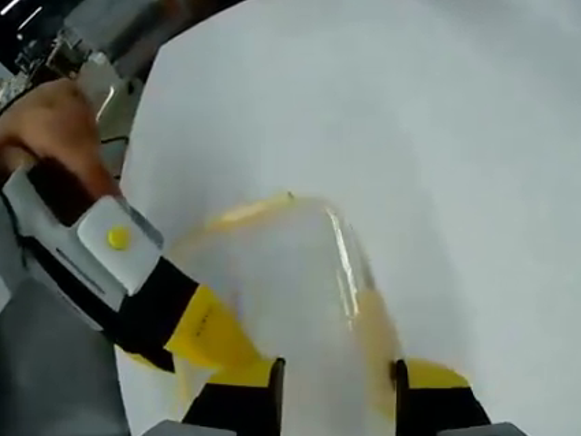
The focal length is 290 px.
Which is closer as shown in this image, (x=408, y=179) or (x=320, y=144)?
(x=408, y=179)

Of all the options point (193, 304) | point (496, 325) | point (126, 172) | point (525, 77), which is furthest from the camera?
point (126, 172)

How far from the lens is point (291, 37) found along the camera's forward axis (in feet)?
1.106

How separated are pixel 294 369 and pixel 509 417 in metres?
0.164

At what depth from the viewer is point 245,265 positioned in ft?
0.769

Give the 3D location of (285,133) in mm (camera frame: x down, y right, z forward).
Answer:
(-81, -7, 270)

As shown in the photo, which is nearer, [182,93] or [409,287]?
[409,287]

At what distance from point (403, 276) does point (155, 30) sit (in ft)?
5.181

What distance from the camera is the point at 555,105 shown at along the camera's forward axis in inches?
7.09

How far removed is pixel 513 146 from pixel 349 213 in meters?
0.156

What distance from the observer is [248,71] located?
0.334 m

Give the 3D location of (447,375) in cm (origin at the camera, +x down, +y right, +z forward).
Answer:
(5.3, 5.1, 7.6)

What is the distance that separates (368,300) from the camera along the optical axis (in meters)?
0.190

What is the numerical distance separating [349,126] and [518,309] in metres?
0.206

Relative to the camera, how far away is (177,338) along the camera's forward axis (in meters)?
0.092

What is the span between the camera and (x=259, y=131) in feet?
0.930

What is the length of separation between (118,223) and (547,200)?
0.269 meters

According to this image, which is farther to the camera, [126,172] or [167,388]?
[126,172]

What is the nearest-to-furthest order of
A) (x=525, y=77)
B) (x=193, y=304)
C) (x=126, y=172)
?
(x=193, y=304) < (x=525, y=77) < (x=126, y=172)

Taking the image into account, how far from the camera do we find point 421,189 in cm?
20.4

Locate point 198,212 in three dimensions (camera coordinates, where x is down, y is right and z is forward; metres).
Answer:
(-0.006, -0.090, 0.273)

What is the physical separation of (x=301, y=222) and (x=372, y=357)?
11.6 cm

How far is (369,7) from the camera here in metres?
0.318
